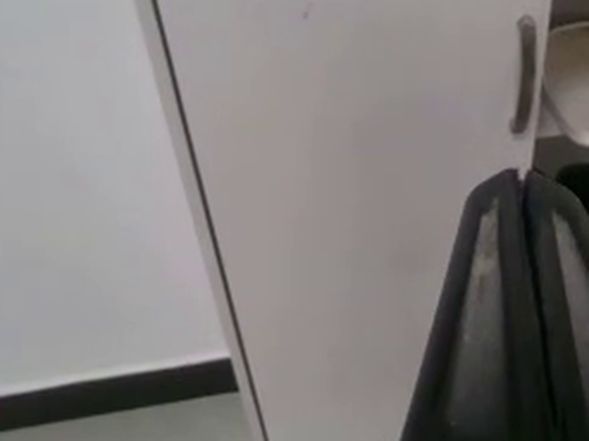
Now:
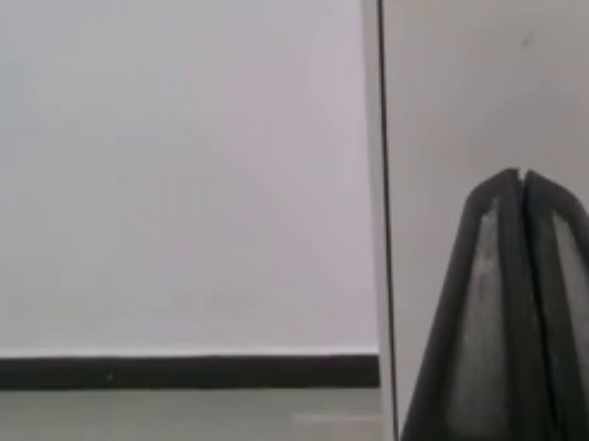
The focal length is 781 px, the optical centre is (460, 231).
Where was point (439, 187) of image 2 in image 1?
[250, 167]
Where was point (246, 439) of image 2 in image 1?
out of view
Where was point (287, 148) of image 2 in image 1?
[114, 158]
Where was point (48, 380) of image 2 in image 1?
out of view
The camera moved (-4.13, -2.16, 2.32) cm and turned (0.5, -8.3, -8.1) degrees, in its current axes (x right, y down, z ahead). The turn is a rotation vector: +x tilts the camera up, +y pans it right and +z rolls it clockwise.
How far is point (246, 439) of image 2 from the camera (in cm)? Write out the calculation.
Same point in image 1: out of view, so can't triangulate
Estimated depth ≈ 100.1 cm
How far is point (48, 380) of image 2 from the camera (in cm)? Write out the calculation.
Same point in image 1: out of view, so can't triangulate
Estimated depth ≈ 101.4 cm
